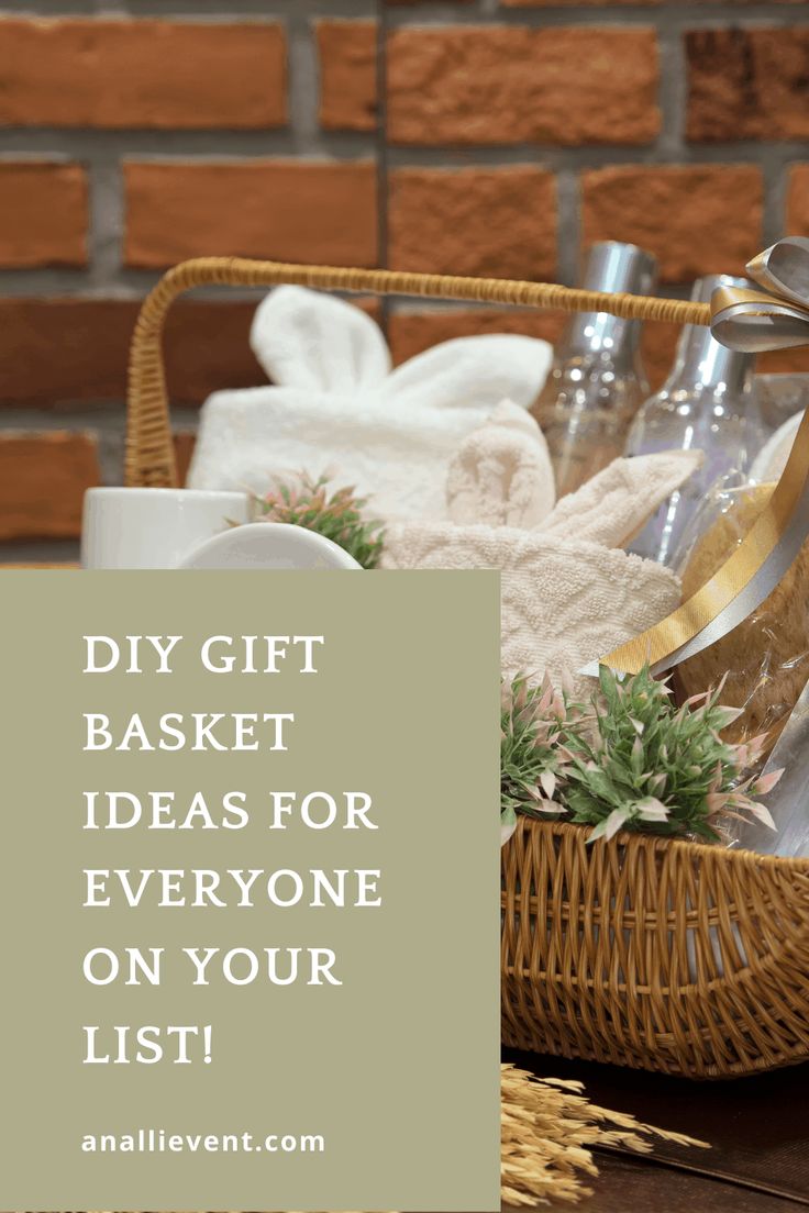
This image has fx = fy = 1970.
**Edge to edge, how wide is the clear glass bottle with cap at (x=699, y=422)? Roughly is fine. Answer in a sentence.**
To grasp the clear glass bottle with cap at (x=699, y=422), the gripper must open about 7 cm.

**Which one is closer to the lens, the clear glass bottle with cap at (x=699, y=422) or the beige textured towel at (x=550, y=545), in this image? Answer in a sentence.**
In this photo, of the clear glass bottle with cap at (x=699, y=422) and the beige textured towel at (x=550, y=545), the one closer to the camera is the beige textured towel.

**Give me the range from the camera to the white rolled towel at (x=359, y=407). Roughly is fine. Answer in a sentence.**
From the lens, the white rolled towel at (x=359, y=407) is about 121 cm away.

